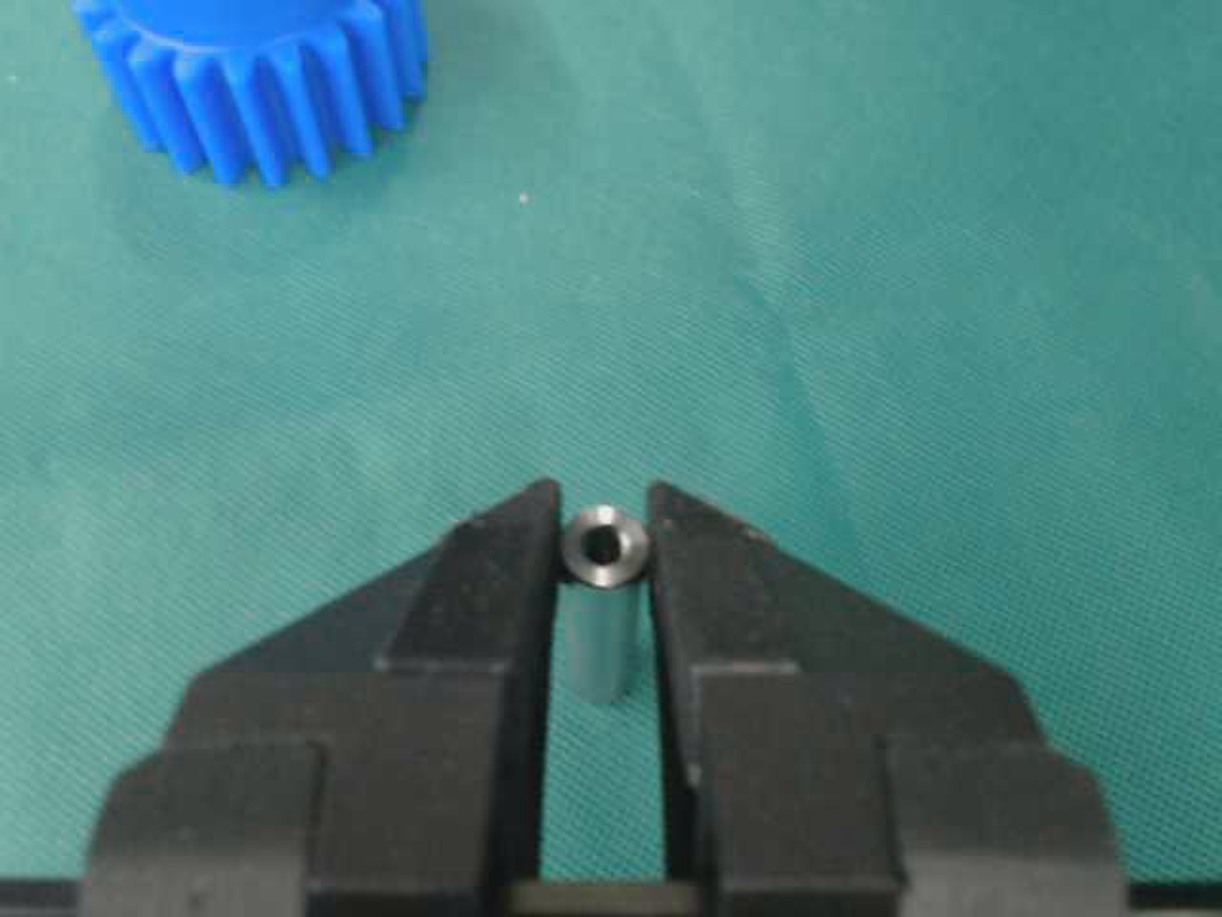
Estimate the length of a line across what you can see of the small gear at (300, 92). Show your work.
Actual span ≈ 5.9 cm
Opposite edges: (115, 92), (422, 92)
Span in the image = 422 − 115 = 307 px
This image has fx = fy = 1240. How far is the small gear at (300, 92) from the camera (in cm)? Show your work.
Distance from the camera = focal length × actual span / span in the image = 1240 × 5.9 / 307 = 23.8 cm
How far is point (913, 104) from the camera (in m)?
0.257
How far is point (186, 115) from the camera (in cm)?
23.8
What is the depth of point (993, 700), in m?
0.092
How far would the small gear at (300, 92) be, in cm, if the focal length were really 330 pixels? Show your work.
Distance from the camera = focal length × actual span / span in the image = 330 × 5.9 / 307 = 6.3 cm
